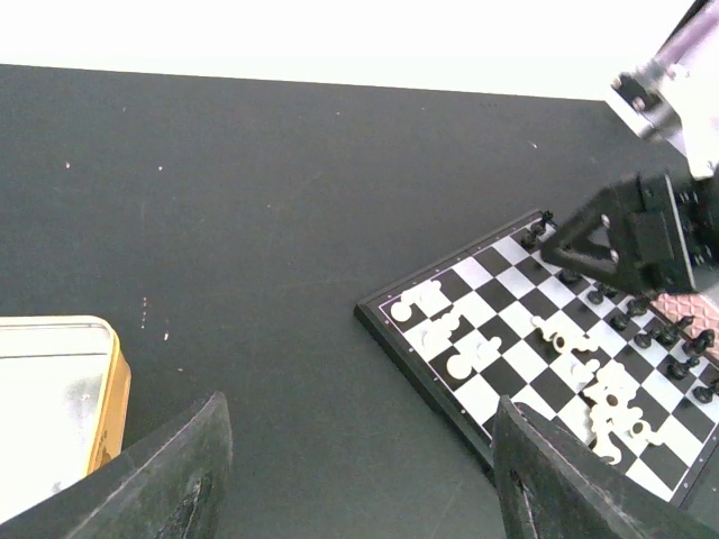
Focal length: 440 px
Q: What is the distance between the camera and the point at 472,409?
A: That's 34.4 cm.
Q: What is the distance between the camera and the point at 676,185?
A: That's 22.6 cm.
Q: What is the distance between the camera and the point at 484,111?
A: That's 69.1 cm.
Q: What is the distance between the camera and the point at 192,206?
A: That's 43.7 cm.
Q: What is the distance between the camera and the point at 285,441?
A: That's 31.5 cm.
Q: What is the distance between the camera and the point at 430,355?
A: That's 36.6 cm.
